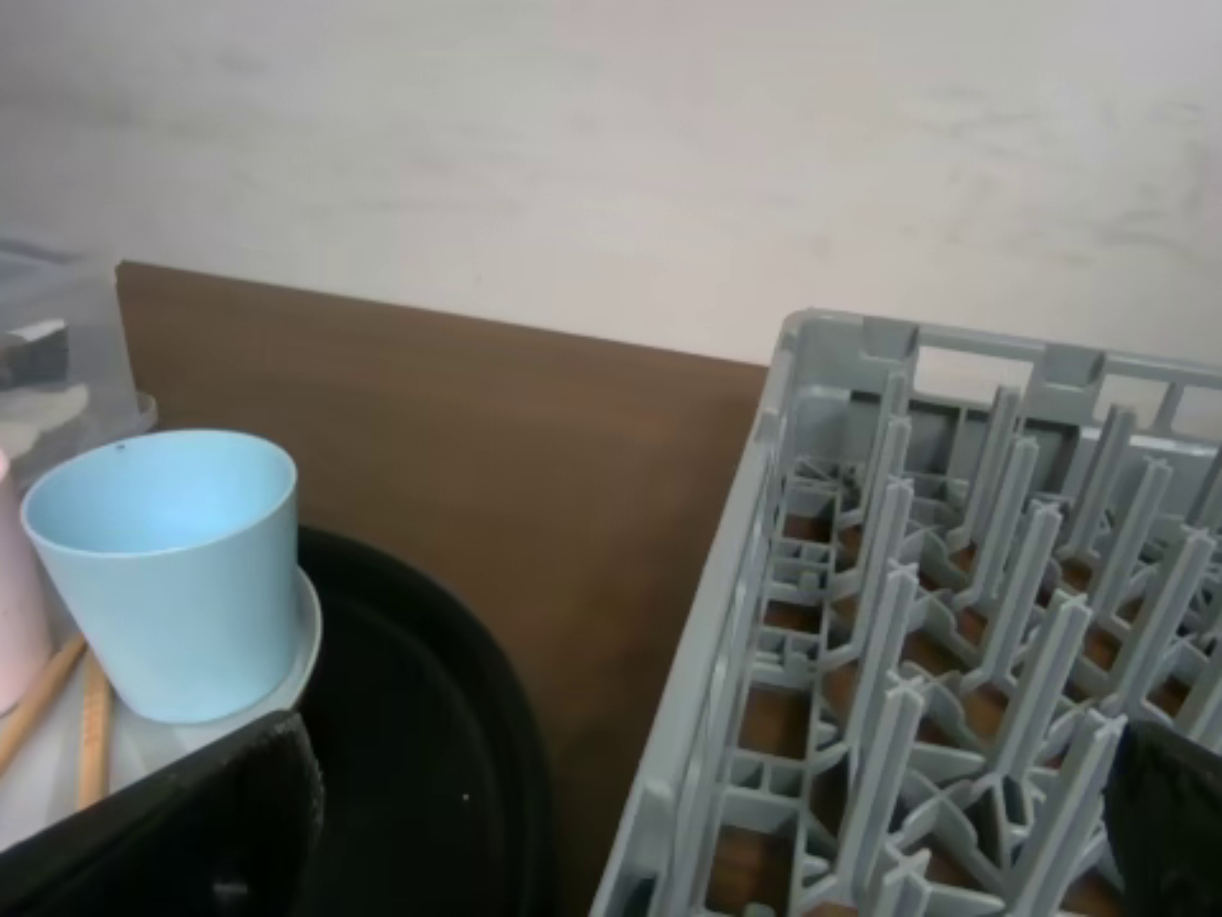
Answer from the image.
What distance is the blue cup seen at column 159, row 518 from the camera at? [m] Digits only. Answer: 0.295
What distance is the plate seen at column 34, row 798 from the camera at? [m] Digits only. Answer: 0.264
